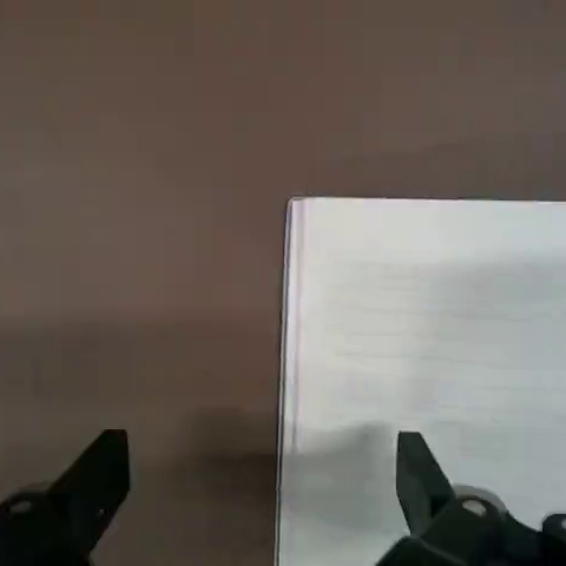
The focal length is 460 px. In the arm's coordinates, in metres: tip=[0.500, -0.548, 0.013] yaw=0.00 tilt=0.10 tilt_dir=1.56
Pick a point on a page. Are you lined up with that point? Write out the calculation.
Page: at (476, 353)
Going straight down, the gripper lands at: (269, 419)
Gap right in the image ≈ 0.077 m
Gap up in the image ≈ 0.026 m
Image right, in the arm's axes = (cos(yaw), sin(yaw)) = (cos(0.00), sin(0.00)) = (1.000, 0.000)
Image up, in the arm's axes = (-sin(yaw), cos(yaw)) = (0.000, 1.000)
Move = gap right × image right + gap up × image up = 0.077 × (1.000, 0.000) + 0.026 × (0.000, 1.000) = (0.077, 0.026) m
Goal = tip + move = (0.500, -0.548) + (0.077, 0.026) = (0.577, -0.522) m
Distance to move = √(0.077² + 0.026²) = 0.081 m
Lined up (within 0.02 m)? 0.081 ≥ 0.02, so no
